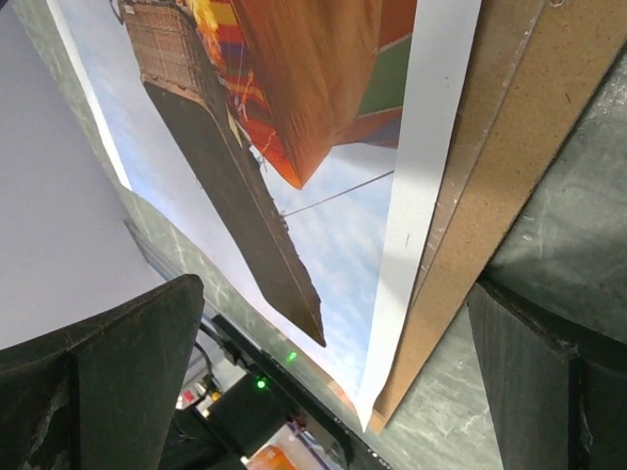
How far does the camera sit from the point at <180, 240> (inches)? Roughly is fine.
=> 18 inches
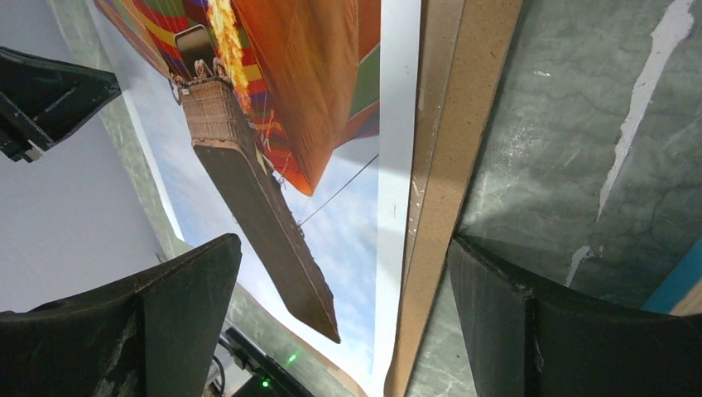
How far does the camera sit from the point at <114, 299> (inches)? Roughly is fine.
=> 3 inches
